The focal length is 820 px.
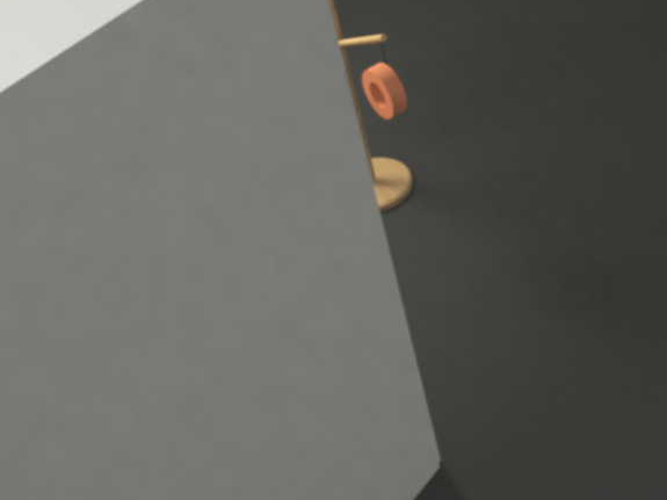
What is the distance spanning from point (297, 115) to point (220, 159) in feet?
0.207

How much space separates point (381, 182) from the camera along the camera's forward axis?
3.795 feet

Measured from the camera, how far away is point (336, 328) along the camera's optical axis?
61.1 cm

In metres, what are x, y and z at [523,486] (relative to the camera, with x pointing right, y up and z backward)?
(0.183, -0.228, -0.793)

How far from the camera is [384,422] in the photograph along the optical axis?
2.339 feet

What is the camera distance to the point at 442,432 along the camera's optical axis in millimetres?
856

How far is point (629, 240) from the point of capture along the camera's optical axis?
39.09 inches

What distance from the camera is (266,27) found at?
1.509ft

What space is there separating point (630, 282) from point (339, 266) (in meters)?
0.492

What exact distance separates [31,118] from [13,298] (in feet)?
0.292

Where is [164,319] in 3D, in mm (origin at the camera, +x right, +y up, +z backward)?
(-99, -41, -476)

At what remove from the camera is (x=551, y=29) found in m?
1.373

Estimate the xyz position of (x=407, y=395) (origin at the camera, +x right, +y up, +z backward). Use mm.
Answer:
(66, -128, -727)

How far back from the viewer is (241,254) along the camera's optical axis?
1.663 feet

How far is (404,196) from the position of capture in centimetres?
113.6
